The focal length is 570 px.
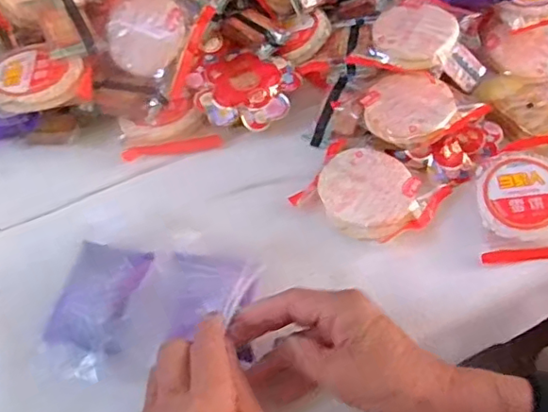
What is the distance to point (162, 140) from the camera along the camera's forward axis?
51.5 cm

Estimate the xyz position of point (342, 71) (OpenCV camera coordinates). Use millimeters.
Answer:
(67, -127, 528)

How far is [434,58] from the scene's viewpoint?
1.606 ft

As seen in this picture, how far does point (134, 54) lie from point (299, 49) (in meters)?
0.15

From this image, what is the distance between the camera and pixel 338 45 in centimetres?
53.2

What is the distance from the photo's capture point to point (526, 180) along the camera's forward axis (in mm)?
446

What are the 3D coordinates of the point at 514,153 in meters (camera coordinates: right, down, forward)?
(0.204, -0.045, 0.458)

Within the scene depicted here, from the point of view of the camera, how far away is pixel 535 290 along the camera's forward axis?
452 millimetres

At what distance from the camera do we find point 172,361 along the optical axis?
0.35 meters

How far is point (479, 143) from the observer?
481 mm

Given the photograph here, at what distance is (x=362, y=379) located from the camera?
33.8cm

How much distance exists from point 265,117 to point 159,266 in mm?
169

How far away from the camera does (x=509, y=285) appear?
439 millimetres

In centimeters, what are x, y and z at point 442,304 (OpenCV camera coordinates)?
(13.5, 7.7, 43.6)

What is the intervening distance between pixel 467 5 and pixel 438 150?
0.16m
